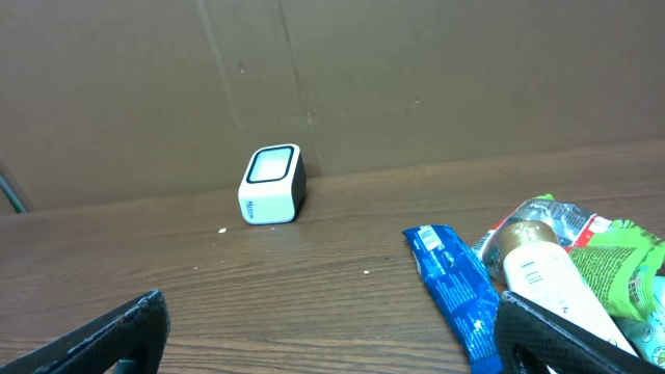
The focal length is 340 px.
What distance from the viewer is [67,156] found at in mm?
771

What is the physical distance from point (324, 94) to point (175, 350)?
440 mm

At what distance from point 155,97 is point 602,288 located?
727 mm

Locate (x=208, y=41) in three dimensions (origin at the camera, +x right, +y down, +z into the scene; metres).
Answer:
(-0.213, -0.254, 0.590)

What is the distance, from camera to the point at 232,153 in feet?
2.229

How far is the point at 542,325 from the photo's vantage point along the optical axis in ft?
0.242

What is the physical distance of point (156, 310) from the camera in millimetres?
89

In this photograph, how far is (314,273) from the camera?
0.402m

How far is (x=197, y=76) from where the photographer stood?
0.623 m

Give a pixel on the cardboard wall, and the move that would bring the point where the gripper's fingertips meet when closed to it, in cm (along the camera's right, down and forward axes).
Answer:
[416,73], offset (14.1, -21.7, 45.2)

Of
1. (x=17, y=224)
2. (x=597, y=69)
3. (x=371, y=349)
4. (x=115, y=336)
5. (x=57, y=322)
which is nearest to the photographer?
(x=115, y=336)

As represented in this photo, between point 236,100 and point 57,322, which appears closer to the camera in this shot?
point 57,322

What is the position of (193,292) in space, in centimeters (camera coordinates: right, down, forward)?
(-16.9, 13.3, 41.8)

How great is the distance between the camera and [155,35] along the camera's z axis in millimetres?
604

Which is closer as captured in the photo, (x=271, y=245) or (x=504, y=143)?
(x=271, y=245)

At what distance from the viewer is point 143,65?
63.6cm

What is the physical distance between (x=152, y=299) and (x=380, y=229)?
38.7cm

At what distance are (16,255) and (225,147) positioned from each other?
441 millimetres
